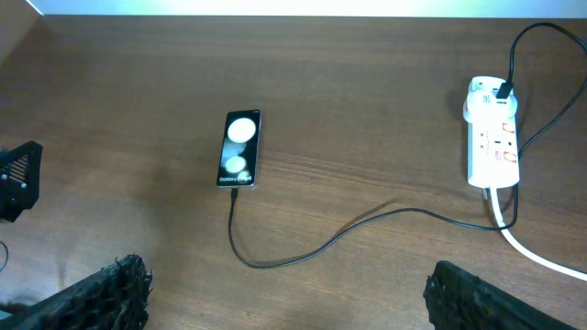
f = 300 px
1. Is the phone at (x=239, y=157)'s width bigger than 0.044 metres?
Yes
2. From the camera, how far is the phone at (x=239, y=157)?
Maybe 55.8 centimetres.
